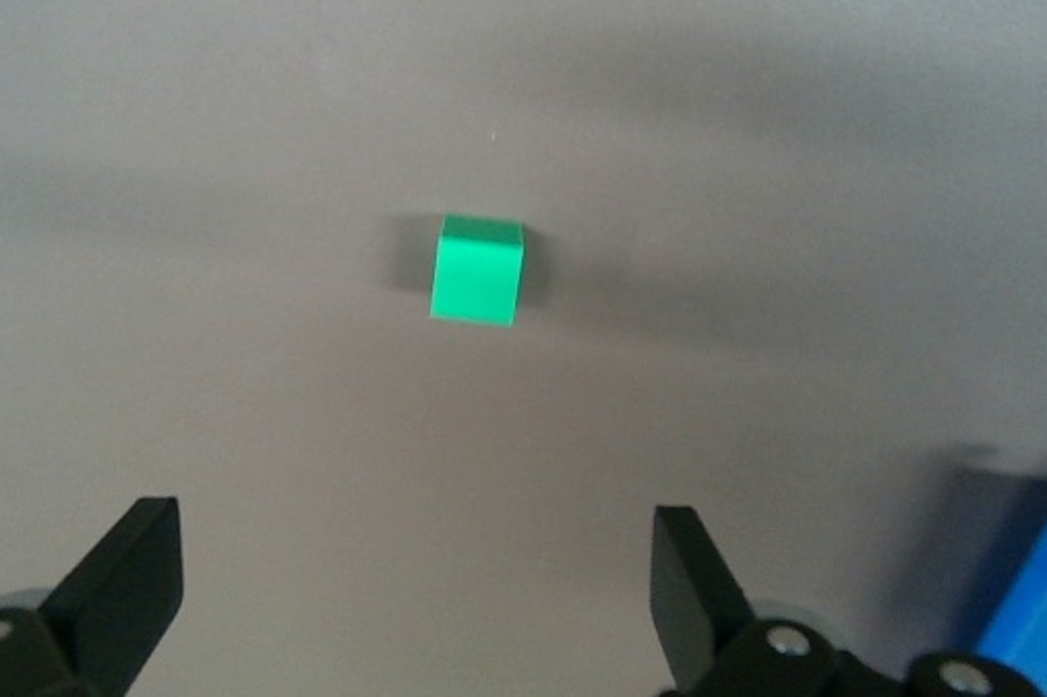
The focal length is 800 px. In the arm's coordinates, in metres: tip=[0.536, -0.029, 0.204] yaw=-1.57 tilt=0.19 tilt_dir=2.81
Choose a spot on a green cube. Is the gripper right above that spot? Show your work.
Green cube: pixel (476, 271)
Where the gripper would land: (468, 295)
Offset right in the image ≈ 0.003 m
Offset up in the image ≈ 0.010 m
Image right, in the arm's axes = (cos(yaw), sin(yaw)) = (cos(-1.57), sin(-1.57)) = (0.001, -1.000)
Image up, in the arm's axes = (-sin(yaw), cos(yaw)) = (1.000, 0.001)
Move = offset right × image right + offset up × image up = 0.003 × (0.001, -1.000) + 0.010 × (1.000, 0.001) = (0.010, -0.003) m
Target = tip + move = (0.536, -0.029) + (0.010, -0.003) = (0.546, -0.032) m
Length of the move = √(0.010² + (-0.003)²) = 0.010 m
Lined up (within 0.02 m)? 0.010 < 0.02, so yes
